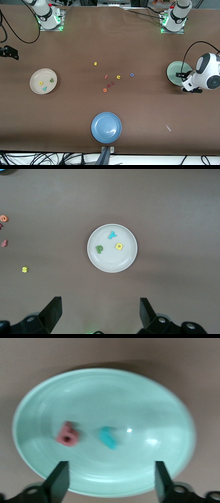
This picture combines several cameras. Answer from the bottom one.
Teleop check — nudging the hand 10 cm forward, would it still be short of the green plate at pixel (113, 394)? no
